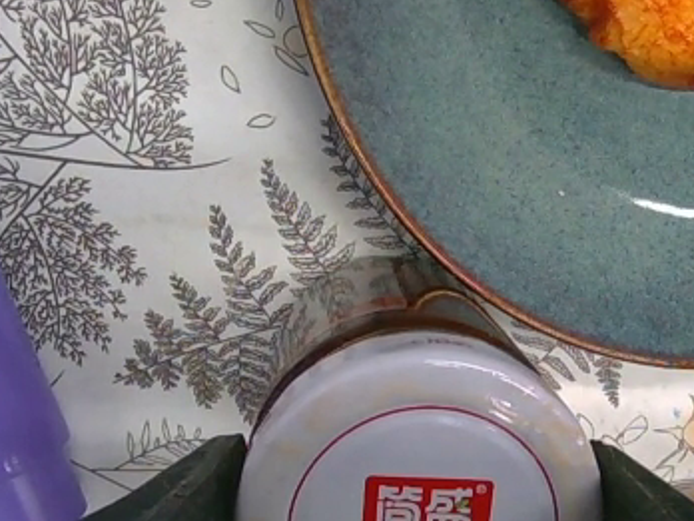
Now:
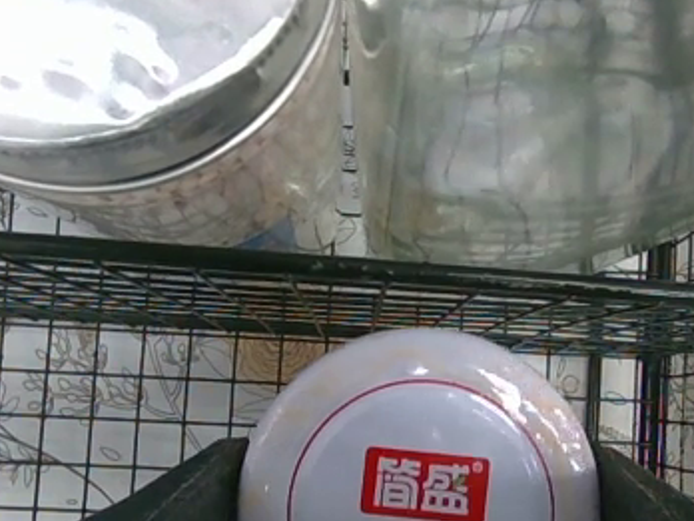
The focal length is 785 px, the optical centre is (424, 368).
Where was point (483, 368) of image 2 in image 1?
moved
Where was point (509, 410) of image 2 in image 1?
moved
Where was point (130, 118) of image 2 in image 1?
out of view
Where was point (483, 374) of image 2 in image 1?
moved
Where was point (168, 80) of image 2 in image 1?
out of view
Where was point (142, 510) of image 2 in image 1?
on the gripper
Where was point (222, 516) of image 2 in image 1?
on the gripper
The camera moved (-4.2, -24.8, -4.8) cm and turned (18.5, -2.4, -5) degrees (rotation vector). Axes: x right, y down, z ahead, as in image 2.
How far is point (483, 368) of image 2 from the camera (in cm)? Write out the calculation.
In image 1: it moved, so can't triangulate
Depth by eye: about 12.4 cm
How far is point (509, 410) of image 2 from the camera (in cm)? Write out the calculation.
In image 1: it moved, so can't triangulate
Depth by eye: about 12.3 cm
